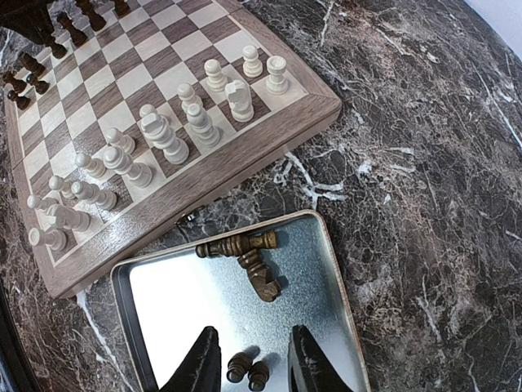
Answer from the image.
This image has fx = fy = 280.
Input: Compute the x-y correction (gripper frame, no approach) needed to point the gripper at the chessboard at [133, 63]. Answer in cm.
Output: 11.4 centimeters left; 10.3 centimeters up
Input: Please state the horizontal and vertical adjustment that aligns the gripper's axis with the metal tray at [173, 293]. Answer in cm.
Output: 6.2 centimeters left; 6.6 centimeters down
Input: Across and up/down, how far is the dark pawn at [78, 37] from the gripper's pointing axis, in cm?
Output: 19.4 centimeters left; 14.6 centimeters up
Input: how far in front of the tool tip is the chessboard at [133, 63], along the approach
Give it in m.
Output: about 0.195 meters
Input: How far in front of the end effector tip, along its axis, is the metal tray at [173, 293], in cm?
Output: about 8.6 centimeters
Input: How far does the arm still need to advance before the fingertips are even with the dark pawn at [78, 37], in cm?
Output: about 22.3 centimeters
